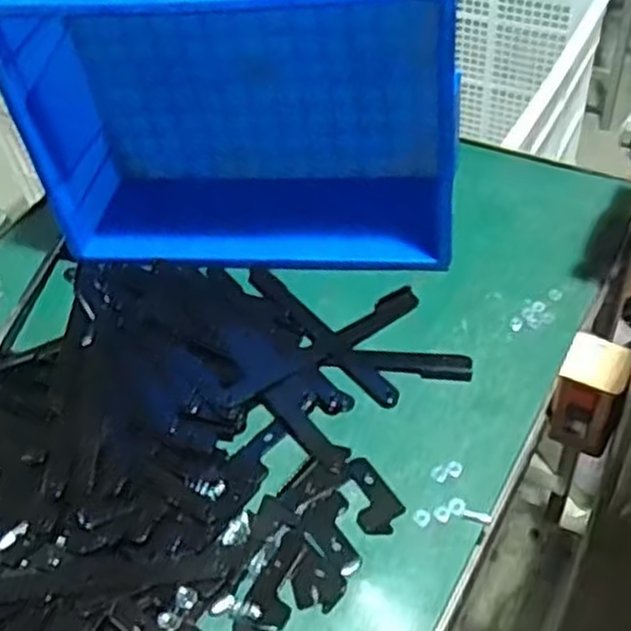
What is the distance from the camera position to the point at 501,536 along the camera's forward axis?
3.902ft

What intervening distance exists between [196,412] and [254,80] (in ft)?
1.115

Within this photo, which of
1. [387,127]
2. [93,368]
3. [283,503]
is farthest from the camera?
[387,127]

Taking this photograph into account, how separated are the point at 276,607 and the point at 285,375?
19.7 centimetres

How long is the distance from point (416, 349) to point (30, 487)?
0.343 metres

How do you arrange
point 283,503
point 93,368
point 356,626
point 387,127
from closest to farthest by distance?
point 356,626 → point 283,503 → point 93,368 → point 387,127

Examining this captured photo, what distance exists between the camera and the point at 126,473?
24.57 inches

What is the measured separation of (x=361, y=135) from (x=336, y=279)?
0.523ft

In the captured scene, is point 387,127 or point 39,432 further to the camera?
point 387,127

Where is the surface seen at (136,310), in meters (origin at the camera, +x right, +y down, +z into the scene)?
(-0.168, -0.005, 0.730)

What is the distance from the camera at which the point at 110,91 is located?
0.809m

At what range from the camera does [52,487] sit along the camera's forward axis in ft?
2.038

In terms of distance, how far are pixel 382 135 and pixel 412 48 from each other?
110 mm

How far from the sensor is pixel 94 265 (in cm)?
80.3

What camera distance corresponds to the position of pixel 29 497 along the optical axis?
24.32 inches

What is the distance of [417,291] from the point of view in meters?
0.748

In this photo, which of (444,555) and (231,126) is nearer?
(444,555)

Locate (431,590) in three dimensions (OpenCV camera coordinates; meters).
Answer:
(0.082, 0.195, 0.566)

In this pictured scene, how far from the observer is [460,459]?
24.93 inches

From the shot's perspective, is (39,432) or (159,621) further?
(39,432)

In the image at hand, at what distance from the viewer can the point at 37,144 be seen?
2.311ft

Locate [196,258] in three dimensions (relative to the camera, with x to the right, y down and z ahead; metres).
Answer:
(-0.122, -0.058, 0.800)

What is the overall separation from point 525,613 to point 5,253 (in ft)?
2.764
